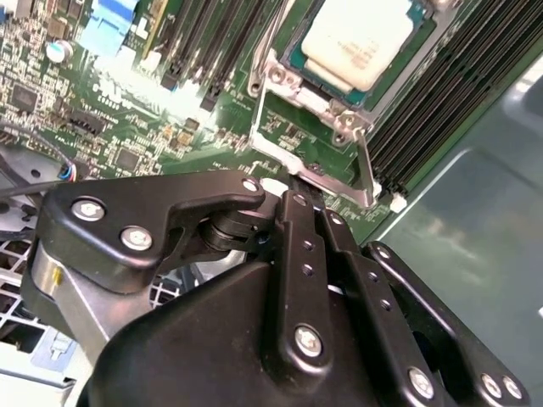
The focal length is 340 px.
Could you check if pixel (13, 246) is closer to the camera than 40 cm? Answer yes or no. yes
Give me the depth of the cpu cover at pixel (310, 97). 17.5 cm
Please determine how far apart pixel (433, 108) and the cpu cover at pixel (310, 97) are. 7.2 cm
